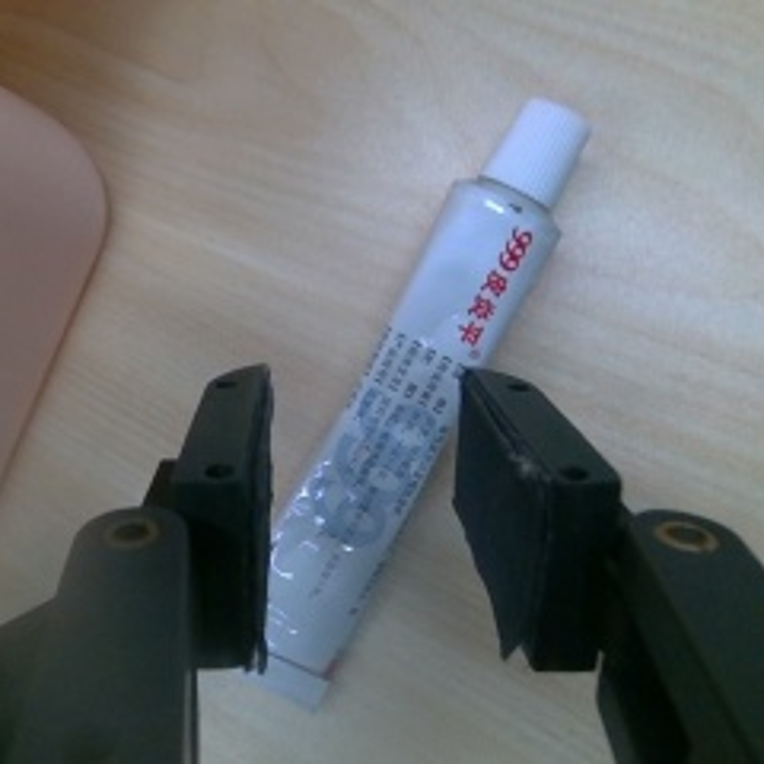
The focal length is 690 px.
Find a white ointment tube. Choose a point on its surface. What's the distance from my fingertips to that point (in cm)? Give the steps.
Where the fingertips would meet: at (359, 421), depth: about 11.2 cm
White ointment tube: at (495, 230), depth: about 12.0 cm
Ahead = object depth - fingertip depth = 12.0 - 11.2 = 0.8 cm
Right of the fingertips: about 2.4 cm
Down from the fingertips: about -3.3 cm
Distance = sqrt(ahead^2 + right^2 + down^2) = sqrt(0.8^2 + 2.4^2 + (-3.3)^2) = 4.2 cm
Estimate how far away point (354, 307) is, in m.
0.145
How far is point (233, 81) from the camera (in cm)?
14.9
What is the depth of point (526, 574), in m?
0.075
